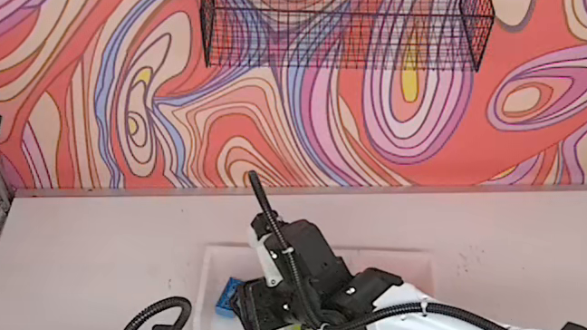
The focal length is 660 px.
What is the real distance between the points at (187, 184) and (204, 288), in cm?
34.0
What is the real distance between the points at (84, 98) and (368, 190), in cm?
53.9
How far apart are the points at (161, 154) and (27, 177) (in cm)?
26.3
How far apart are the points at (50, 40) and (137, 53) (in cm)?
13.3
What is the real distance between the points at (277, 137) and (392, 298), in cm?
60.2
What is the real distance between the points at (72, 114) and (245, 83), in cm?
30.9
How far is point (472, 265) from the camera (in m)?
1.13
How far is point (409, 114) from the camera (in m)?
1.17
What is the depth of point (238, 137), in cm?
120.4
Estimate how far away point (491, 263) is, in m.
1.14
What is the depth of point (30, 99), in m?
1.13
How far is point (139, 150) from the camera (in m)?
1.21
